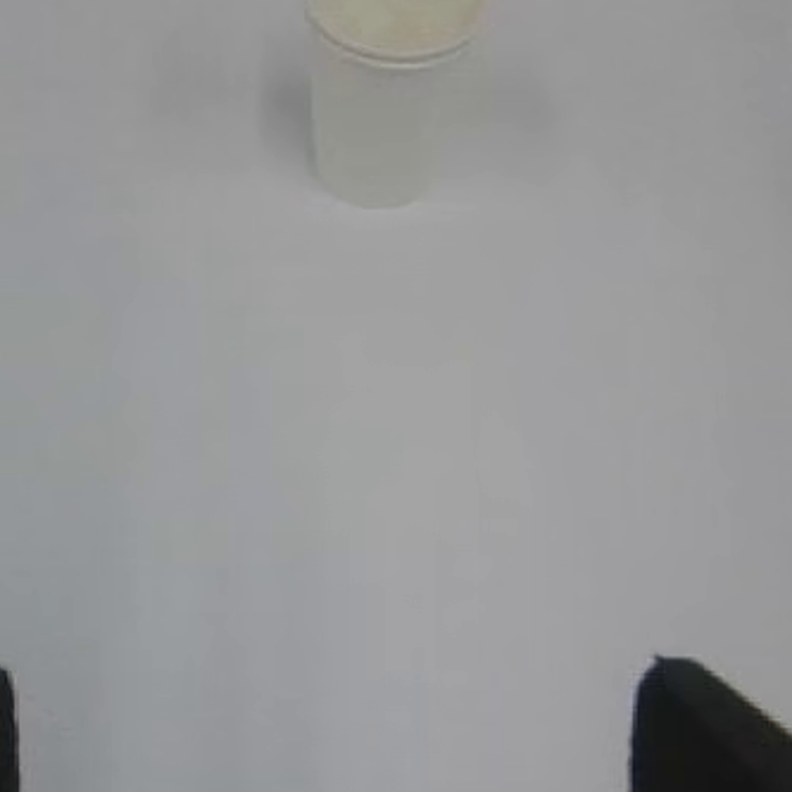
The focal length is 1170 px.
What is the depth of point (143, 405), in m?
0.461
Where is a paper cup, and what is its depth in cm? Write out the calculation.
Position in the image: (396, 3)
Edges: (310, 71), (445, 71)
Apparent size = 445 - 310 = 135 px
Real size ≈ 5.5 cm
Distance = focal length × real size / apparent size = 1170 × 5.5 / 135 = 47.7 cm
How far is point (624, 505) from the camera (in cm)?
44.9
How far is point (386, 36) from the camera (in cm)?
47.2
